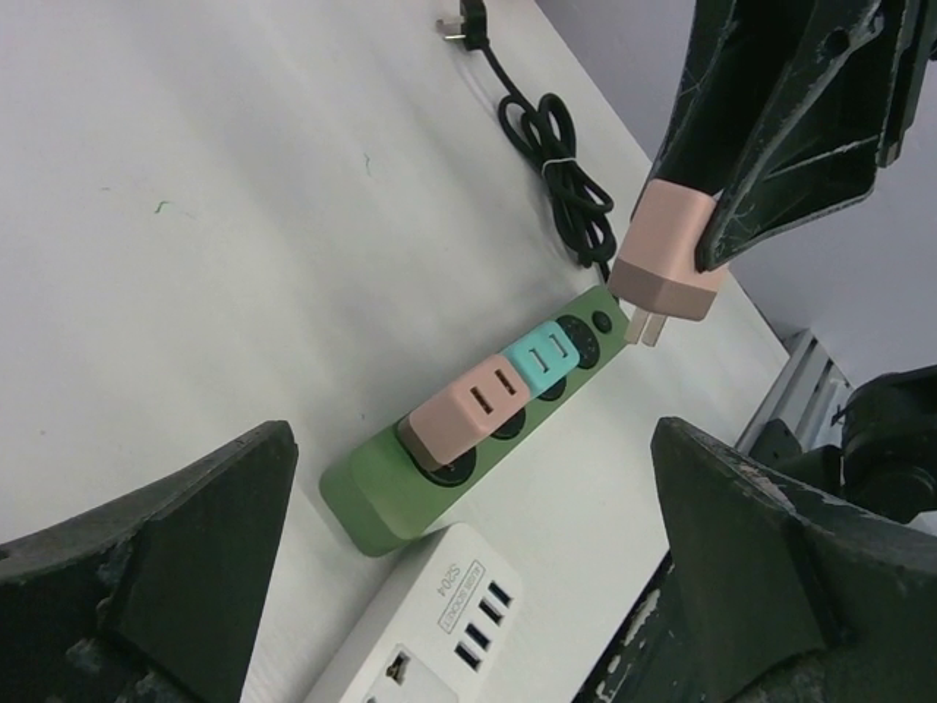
**Judging by the image, how wide do you think the teal plug at (542,355) is? No need to be exact.**
1 in.

**Measure the teal plug at (542,355) to the socket at (387,498), straight line. No need to be exact.**
4 in.

